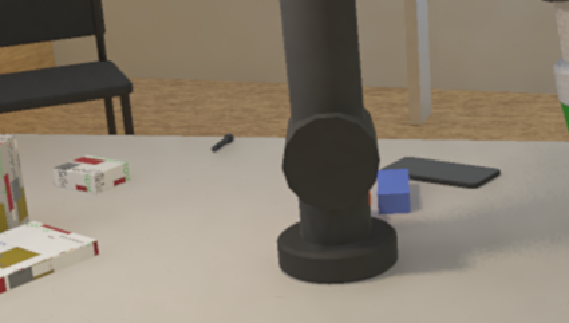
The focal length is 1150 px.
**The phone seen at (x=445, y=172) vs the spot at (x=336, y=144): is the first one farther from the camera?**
yes

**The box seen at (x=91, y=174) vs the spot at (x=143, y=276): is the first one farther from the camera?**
yes

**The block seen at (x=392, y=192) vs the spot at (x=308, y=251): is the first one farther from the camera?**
yes

